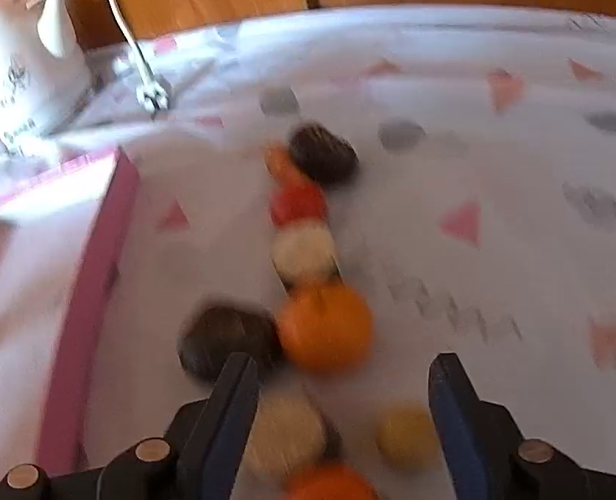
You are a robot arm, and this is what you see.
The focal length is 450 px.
Range to the surface at (489,354), in cm? Round it. Digits only.
=> 18
Looking at this photo, would you say the surface at (544,425) is nearer to the camera than the surface at (464,470)? Reply YES or NO.
=> NO
Of the two, the surface at (221,165) and the surface at (541,269), which is closest to the camera?
=> surface at (541,269)
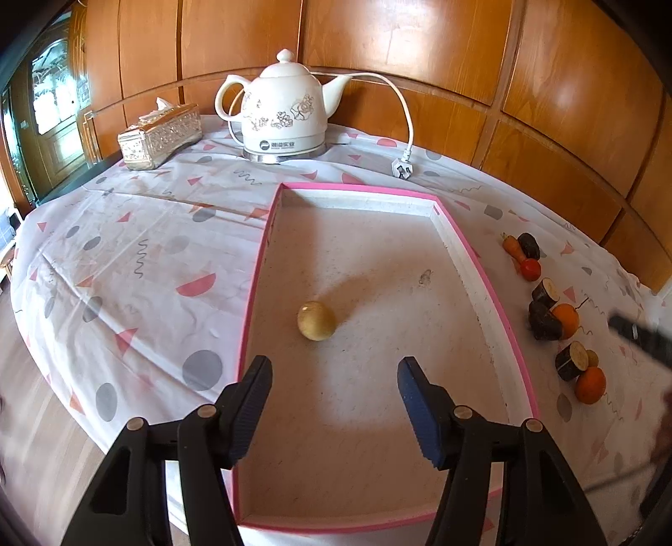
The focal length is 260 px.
Range to the surface at (489,218), in cm? Round it. Digits only.
=> 31
Looking at this photo, would you say the surface at (206,156) is nearer to the camera than the surface at (274,465)? Reply YES or NO.
=> NO
Of the two, the surface at (429,130) and the surface at (318,283), which is closest to the camera?
=> surface at (318,283)
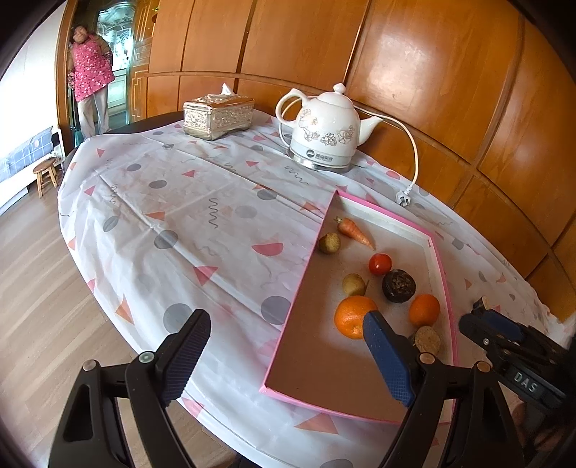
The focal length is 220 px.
Range to the surface at (298,207), in cm? Round it. Digits only.
=> 33
Looking at this photo, would you say the surface at (211,313) is nearer to the camera than the surface at (233,377)? Reply YES or NO.
=> NO
Of the two, the surface at (409,286) and the surface at (259,138), which is closest to the camera?
=> surface at (409,286)
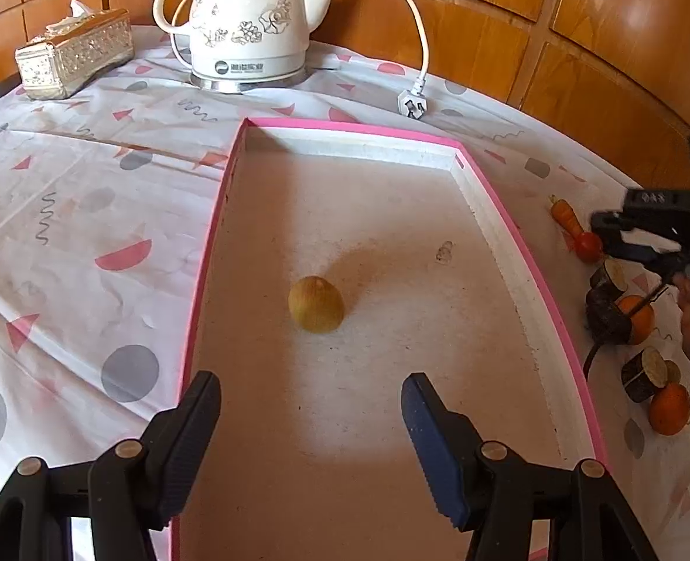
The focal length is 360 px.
Range to the surface at (236,217), in cm? Round it. Digits only.
=> 22
Looking at this photo, would you say the surface at (99,94) is nearer to the camera than the surface at (255,359)? Reply YES or NO.
=> NO
Of the two, the surface at (344,153) and the surface at (317,285), which is closest to the camera?
=> surface at (317,285)
